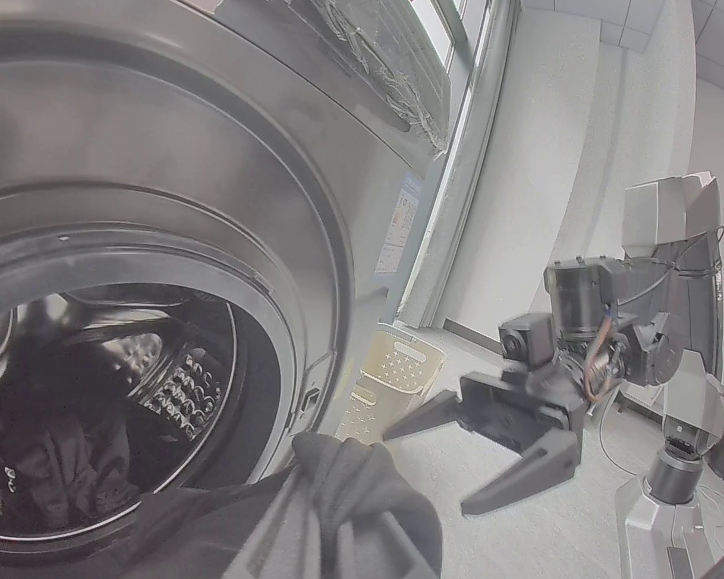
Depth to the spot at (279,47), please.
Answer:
11.6 cm
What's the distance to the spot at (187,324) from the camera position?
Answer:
45.2 cm
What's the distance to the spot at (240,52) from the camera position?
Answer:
10.2 cm
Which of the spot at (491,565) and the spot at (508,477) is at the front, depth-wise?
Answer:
the spot at (508,477)
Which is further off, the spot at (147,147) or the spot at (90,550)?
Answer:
the spot at (90,550)
